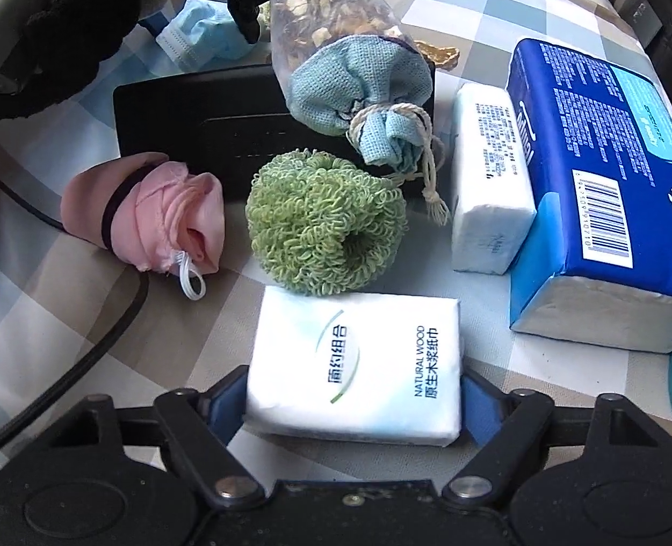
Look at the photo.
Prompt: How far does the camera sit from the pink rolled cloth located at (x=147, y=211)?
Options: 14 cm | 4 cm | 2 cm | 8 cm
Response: 14 cm

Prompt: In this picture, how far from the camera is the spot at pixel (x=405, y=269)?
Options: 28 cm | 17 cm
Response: 17 cm

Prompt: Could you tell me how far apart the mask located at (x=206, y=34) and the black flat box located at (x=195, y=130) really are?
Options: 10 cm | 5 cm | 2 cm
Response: 10 cm

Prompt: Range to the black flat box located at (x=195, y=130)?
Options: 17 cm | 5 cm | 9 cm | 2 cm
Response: 17 cm

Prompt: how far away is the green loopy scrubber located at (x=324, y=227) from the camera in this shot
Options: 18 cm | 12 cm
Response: 12 cm

